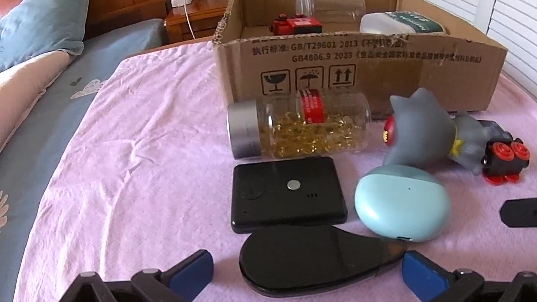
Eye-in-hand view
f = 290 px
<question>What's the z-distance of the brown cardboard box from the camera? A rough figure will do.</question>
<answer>20 cm or so.</answer>
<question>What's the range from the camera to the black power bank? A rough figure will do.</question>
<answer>17 cm.</answer>
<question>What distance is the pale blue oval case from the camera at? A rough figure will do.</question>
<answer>Maybe 15 cm.</answer>
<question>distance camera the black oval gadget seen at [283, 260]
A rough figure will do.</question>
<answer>Roughly 14 cm from the viewpoint.</answer>
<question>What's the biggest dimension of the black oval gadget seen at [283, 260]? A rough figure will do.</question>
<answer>I'd guess 8 cm.</answer>
